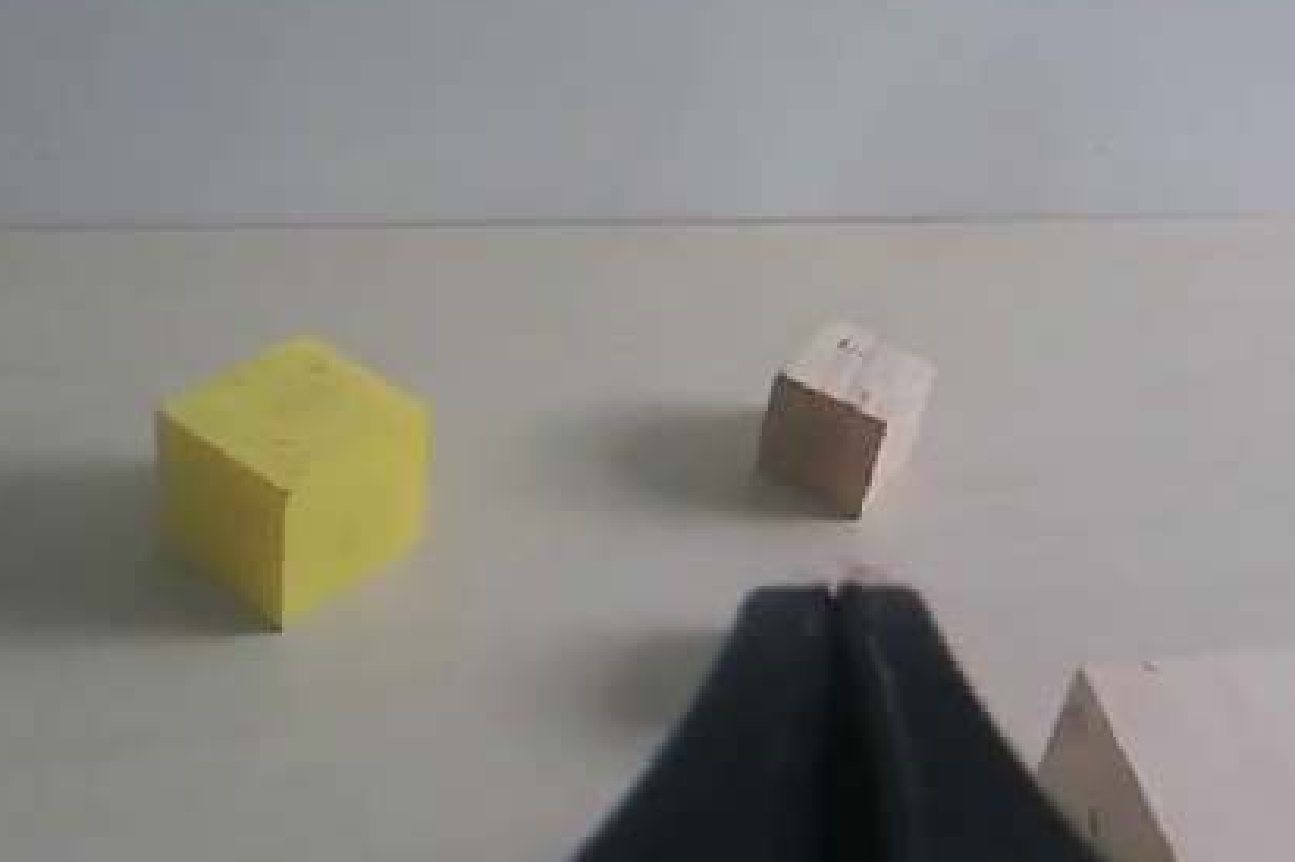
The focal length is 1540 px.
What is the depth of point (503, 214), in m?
0.723
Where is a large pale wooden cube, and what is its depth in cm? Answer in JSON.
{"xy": [1246, 813], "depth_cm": 41.3}
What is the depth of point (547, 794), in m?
0.469
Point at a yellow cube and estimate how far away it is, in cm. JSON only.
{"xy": [293, 478], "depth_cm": 47.4}
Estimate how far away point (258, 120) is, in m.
0.657
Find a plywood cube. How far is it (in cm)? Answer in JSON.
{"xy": [845, 412], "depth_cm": 58.2}
